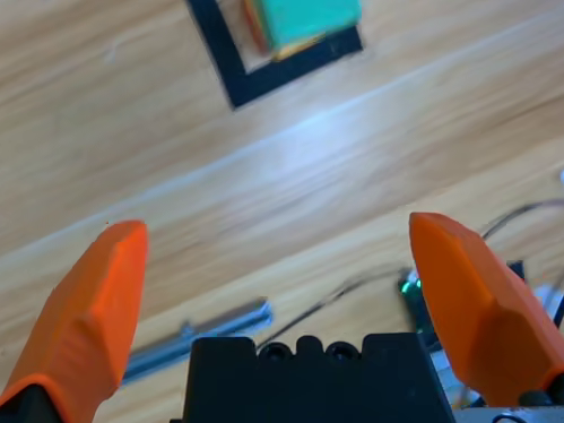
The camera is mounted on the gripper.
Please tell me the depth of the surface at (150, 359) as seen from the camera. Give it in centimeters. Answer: approximately 33.8 centimeters
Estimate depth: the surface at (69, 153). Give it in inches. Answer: approximately 12.0 inches
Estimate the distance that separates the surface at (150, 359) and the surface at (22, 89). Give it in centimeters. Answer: approximately 21.6 centimeters
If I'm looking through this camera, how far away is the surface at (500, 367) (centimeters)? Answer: approximately 9.7 centimeters
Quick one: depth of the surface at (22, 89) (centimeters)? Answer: approximately 28.9 centimeters
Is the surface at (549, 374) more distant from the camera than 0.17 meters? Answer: no
